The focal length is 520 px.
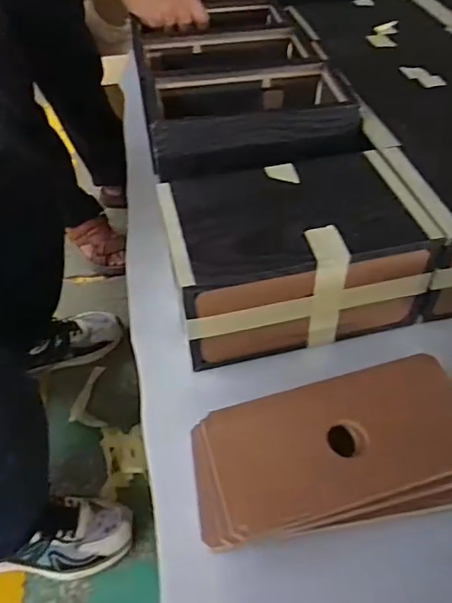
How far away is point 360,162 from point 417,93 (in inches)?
7.48

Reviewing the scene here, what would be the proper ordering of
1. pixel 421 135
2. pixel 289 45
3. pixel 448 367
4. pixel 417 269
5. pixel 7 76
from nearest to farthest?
pixel 417 269
pixel 448 367
pixel 421 135
pixel 289 45
pixel 7 76

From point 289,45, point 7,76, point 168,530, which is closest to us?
point 168,530

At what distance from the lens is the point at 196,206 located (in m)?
0.441

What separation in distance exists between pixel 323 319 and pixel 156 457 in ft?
0.583

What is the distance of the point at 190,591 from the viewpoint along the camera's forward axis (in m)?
0.353

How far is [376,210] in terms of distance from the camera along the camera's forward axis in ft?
1.413

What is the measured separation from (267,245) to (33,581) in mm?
672

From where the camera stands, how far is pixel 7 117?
948mm

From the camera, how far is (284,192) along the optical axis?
0.453 meters

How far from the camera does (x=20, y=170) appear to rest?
3.209 ft

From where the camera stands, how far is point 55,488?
890 millimetres

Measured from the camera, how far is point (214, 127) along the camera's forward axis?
0.490 metres

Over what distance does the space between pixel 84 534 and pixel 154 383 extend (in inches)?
17.26

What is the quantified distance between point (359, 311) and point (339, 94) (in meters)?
0.245

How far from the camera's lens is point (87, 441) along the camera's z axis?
3.104ft

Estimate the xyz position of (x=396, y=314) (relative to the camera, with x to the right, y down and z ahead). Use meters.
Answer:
(0.152, 0.011, 0.462)

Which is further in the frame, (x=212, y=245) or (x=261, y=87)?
(x=261, y=87)

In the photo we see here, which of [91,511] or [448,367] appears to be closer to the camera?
[448,367]

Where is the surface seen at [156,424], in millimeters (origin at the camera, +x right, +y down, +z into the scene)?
(-56, 99, 431)

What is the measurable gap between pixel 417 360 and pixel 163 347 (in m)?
0.222

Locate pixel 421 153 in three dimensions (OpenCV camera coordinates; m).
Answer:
(0.220, -0.167, 0.570)

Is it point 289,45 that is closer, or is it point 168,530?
point 168,530
